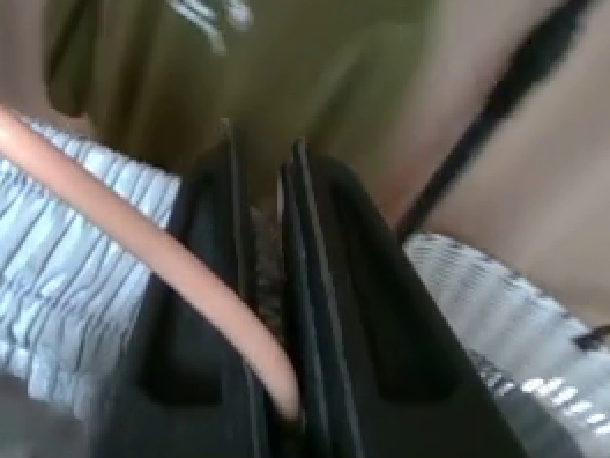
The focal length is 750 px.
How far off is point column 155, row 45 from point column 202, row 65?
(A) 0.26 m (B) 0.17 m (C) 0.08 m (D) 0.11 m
(C) 0.08 m
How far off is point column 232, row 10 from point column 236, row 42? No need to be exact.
0.02 m
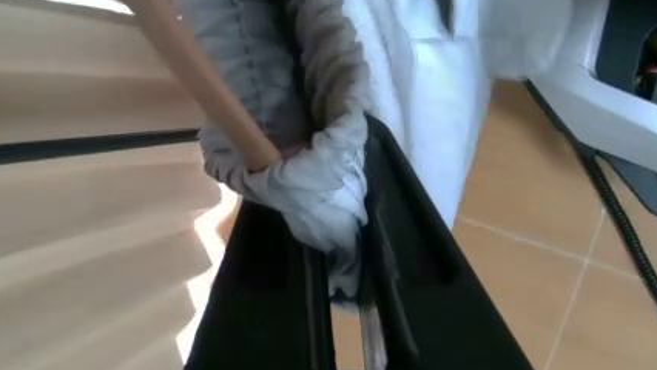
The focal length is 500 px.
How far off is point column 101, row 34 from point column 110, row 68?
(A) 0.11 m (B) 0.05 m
(B) 0.05 m
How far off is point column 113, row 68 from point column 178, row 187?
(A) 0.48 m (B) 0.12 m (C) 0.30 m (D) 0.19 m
(C) 0.30 m
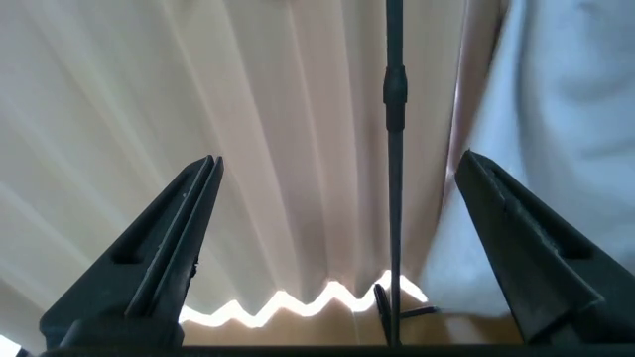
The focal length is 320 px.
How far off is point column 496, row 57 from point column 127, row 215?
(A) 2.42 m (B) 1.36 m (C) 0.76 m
(C) 0.76 m
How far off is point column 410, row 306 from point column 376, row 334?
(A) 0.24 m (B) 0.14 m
(B) 0.14 m
